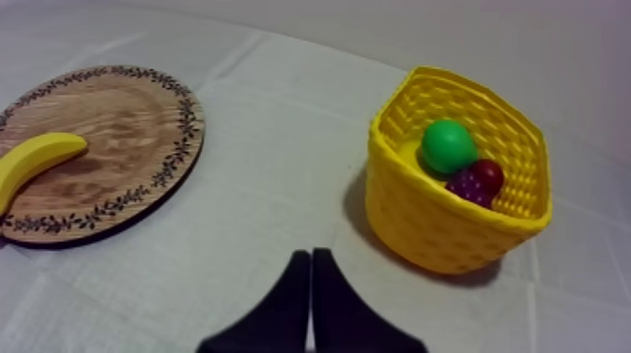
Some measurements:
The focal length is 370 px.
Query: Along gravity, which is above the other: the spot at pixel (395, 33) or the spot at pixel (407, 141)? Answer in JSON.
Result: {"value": "spot at pixel (395, 33)"}
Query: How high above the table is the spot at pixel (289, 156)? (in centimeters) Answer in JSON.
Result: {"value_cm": 0.0}
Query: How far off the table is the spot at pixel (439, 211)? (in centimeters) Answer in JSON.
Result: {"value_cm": 8.8}
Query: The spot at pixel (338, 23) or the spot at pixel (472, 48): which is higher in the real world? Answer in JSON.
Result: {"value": "spot at pixel (472, 48)"}
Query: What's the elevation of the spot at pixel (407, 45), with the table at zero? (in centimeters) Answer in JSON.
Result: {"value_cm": 4.3}
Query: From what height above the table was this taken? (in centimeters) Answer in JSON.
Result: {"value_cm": 27.2}
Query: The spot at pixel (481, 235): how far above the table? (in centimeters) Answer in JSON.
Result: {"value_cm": 8.1}
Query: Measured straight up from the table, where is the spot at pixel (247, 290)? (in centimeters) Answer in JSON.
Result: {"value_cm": 0.0}
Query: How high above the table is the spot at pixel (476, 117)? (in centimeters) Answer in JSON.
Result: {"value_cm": 7.0}
